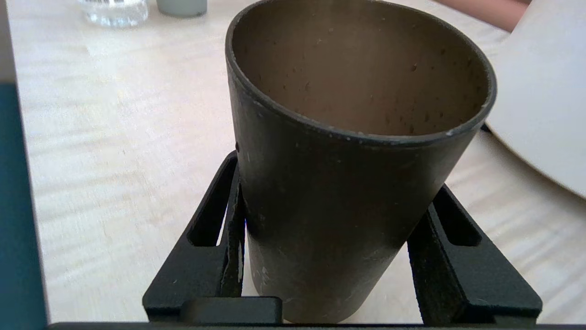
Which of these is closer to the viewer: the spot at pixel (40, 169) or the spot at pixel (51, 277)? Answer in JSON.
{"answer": "spot at pixel (51, 277)"}
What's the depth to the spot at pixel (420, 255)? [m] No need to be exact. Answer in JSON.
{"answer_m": 0.09}
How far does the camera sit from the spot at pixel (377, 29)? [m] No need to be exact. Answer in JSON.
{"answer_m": 0.10}
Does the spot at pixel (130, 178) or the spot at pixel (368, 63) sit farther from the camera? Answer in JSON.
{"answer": "spot at pixel (130, 178)"}
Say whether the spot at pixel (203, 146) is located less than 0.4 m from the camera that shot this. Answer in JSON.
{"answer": true}
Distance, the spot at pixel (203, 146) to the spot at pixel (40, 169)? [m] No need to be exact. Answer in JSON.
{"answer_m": 0.10}
